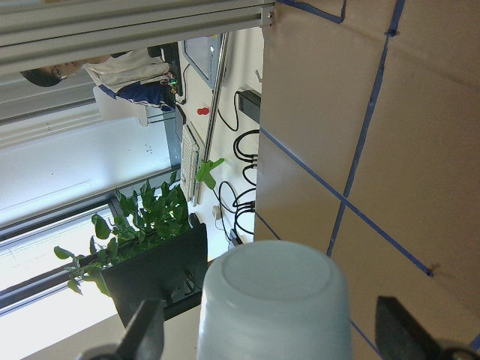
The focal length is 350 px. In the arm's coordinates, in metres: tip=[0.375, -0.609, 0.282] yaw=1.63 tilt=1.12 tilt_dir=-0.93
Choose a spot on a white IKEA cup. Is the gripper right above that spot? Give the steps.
White IKEA cup: at (275, 296)
Spot straight below the gripper: (267, 305)
Offset right in the image ≈ 0.017 m
Offset up in the image ≈ 0.034 m
Image right, in the arm's axes = (cos(yaw), sin(yaw)) = (cos(1.63), sin(1.63)) = (-0.059, 0.998)
Image up, in the arm's axes = (-sin(yaw), cos(yaw)) = (-0.998, -0.059)
Move = offset right · image right + offset up · image up = 0.017 · (-0.059, 0.998) + 0.034 · (-0.998, -0.059) = (-0.035, 0.015) m
Goal = tip + move = (0.375, -0.609) + (-0.035, 0.015) = (0.340, -0.594) m
Distance to move = √((-0.035)² + 0.015²) = 0.038 m
Lined up (within 0.02 m)? 0.038 ≥ 0.02, so no
